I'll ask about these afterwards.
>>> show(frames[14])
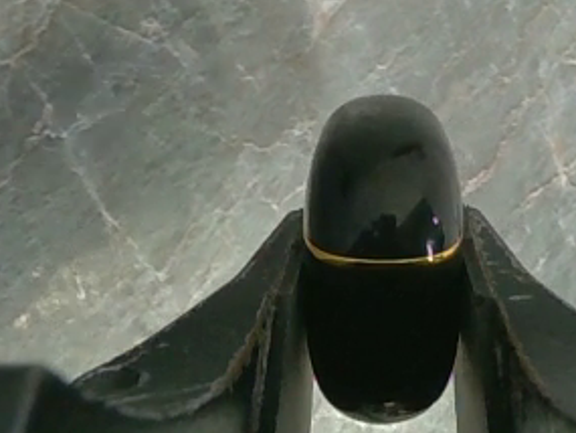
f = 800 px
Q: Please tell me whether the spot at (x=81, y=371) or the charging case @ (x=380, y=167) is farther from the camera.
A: That's the spot at (x=81, y=371).
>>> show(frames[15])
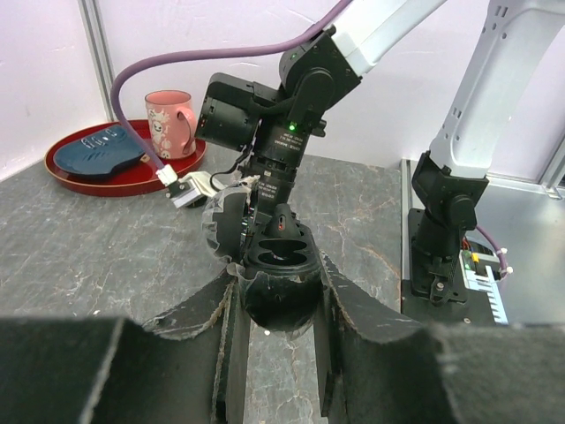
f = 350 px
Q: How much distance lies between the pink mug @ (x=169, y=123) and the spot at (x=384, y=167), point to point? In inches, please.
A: Close to 18.7 inches.
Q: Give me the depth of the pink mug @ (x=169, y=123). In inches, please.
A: The depth is 25.7 inches.
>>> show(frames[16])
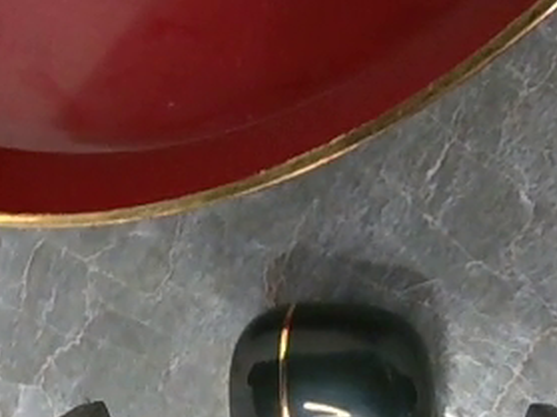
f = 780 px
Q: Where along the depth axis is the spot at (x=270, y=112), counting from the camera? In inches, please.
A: That's 6.5 inches.
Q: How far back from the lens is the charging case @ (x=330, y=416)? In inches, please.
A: Roughly 6.2 inches.
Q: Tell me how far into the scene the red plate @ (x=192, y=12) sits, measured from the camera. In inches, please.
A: It's about 6.6 inches away.
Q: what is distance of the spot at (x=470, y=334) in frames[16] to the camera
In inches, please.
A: The spot at (x=470, y=334) in frames[16] sits about 6.6 inches away.
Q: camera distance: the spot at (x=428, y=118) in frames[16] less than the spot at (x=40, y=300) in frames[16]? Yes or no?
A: Yes
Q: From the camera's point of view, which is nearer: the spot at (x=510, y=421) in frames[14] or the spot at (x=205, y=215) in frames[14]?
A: It looks like the spot at (x=510, y=421) in frames[14] is nearer.
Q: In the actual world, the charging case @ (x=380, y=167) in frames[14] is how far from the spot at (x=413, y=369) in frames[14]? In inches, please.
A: roughly 1.1 inches
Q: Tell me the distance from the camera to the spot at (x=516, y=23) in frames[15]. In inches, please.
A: 12.5 inches.
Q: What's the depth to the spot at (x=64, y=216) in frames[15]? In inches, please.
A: Close to 21.5 inches.
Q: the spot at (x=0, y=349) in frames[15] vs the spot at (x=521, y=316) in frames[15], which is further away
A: The spot at (x=521, y=316) in frames[15] sits farther back.
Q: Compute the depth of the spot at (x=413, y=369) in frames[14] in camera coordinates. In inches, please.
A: Approximately 4.4 inches.
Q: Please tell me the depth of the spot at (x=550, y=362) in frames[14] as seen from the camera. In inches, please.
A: The spot at (x=550, y=362) in frames[14] sits about 3.2 inches away.
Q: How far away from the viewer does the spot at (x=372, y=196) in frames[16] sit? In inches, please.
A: Estimated at 6.6 inches.
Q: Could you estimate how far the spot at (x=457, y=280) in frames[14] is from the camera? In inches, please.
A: 4.4 inches, roughly.
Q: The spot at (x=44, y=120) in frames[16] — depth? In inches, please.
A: It's about 7.1 inches away.
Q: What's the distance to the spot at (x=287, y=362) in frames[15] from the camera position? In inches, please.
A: Roughly 14.5 inches from the viewpoint.
